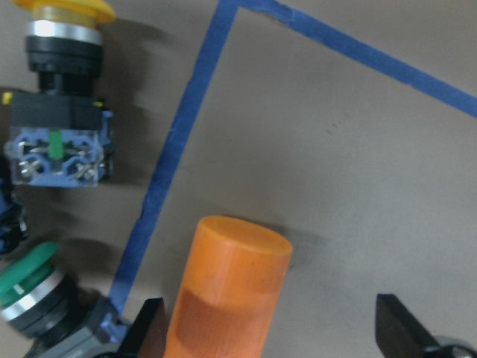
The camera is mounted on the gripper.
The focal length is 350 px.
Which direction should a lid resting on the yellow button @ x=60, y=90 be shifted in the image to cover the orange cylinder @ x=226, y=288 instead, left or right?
right

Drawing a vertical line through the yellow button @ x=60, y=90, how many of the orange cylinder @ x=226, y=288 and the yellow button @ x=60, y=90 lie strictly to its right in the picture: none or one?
one

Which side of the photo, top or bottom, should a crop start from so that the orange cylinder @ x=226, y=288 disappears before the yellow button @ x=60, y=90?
bottom

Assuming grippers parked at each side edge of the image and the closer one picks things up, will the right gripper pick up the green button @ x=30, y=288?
no

